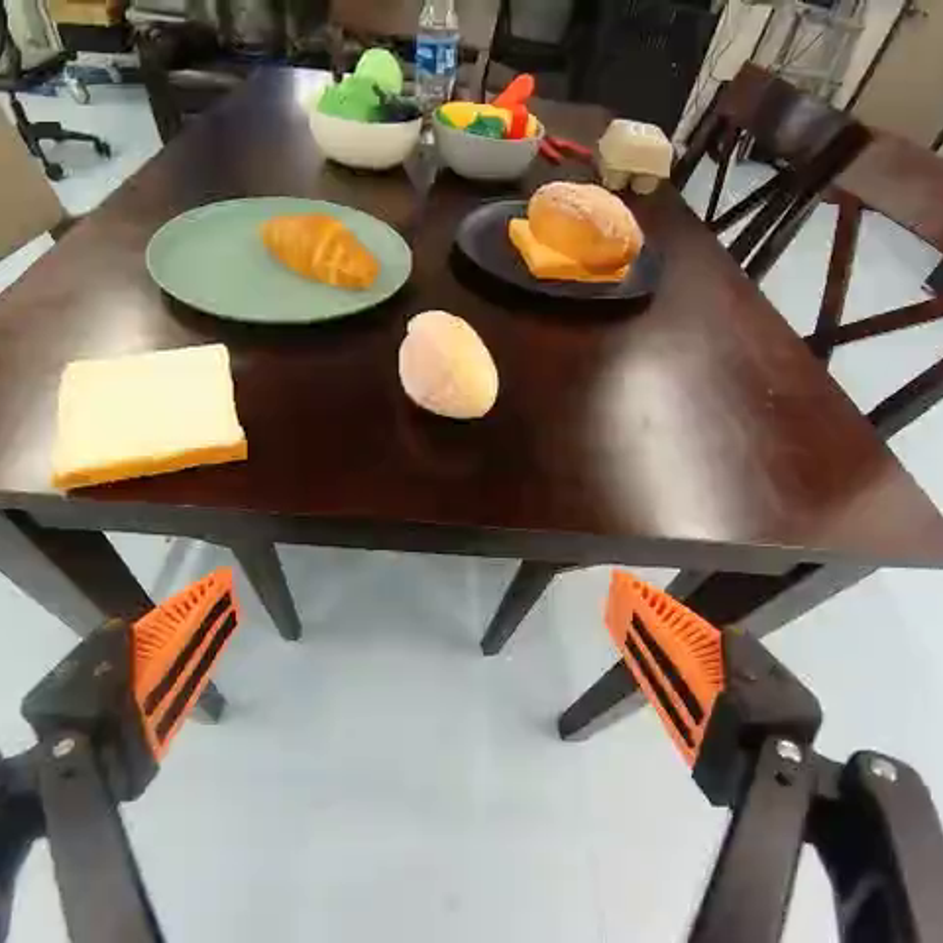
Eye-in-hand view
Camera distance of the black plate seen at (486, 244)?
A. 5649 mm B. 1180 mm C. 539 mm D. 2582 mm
C
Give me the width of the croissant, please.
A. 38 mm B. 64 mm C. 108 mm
B
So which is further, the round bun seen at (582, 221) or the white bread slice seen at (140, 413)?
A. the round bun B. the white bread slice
A
